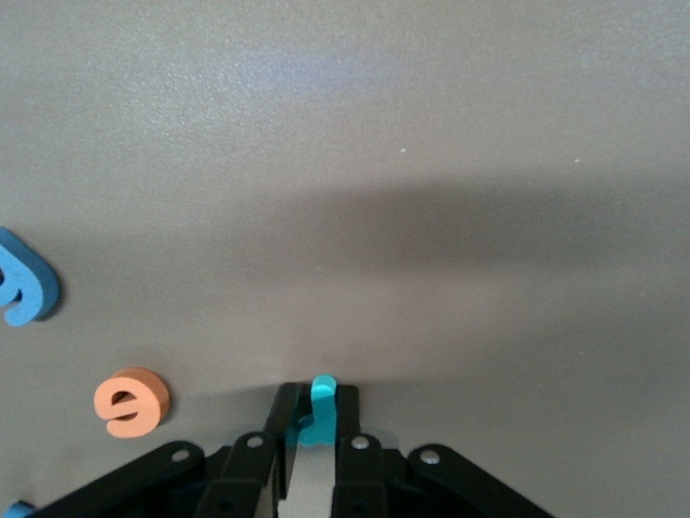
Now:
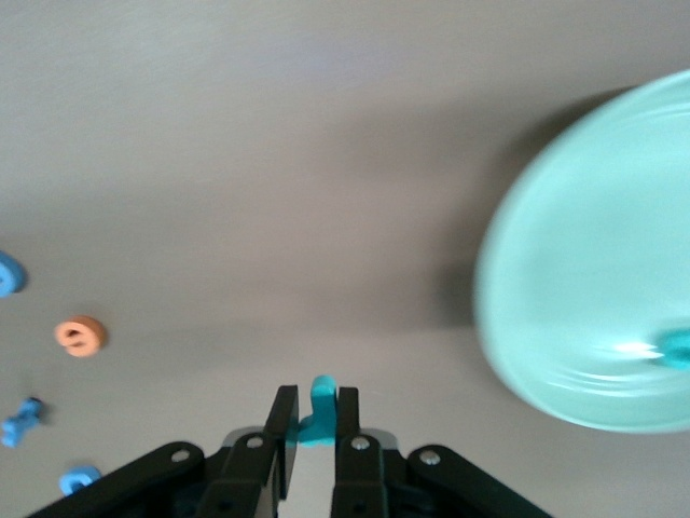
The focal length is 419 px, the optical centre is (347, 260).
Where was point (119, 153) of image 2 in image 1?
[267, 96]
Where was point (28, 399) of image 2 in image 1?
[17, 505]
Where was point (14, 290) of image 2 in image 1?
[40, 316]
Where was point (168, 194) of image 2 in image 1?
[335, 171]
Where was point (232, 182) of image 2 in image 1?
[449, 158]
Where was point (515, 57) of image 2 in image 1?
out of view
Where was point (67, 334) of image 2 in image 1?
[114, 398]
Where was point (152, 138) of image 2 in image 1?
[331, 74]
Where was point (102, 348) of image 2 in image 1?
[161, 424]
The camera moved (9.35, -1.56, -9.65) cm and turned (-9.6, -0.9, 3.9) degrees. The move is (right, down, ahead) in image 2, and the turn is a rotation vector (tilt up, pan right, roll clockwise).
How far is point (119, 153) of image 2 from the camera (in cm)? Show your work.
Same point in image 1: (267, 96)
Lens distortion: small
With the camera's turn undone = (267, 96) rotated by (9.6, 0.9, -3.9) degrees = (253, 16)
Parallax in y = 16 - 153 = -137 px
Pixels from centre = 16 - 260 = -244 px
Depth = (focal length * move down - pixels from centre * move ahead) / parallax = (419 * (-1.56) - (-244) * (-9.65)) / (-137) = (-653.64 - 2354.6) / (-137) = -3008.24 / (-137) = 22.0 cm
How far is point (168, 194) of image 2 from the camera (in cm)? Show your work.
Same point in image 1: (335, 171)
Lens distortion: small
With the camera's turn undone = (335, 171) rotated by (9.6, 0.9, -3.9) degrees = (332, 95)
Parallax in x = 332 - 168 = 164 px
Pixels from centre = 332 - 347 = -15 px
Depth = (focal length * move right - pixels from centre * move ahead) / parallax = (419 * 9.35 - (-15) * (-9.65)) / 164 = (3917.65 - 144.75) / 164 = 3772.9 / 164 = 23.0 cm
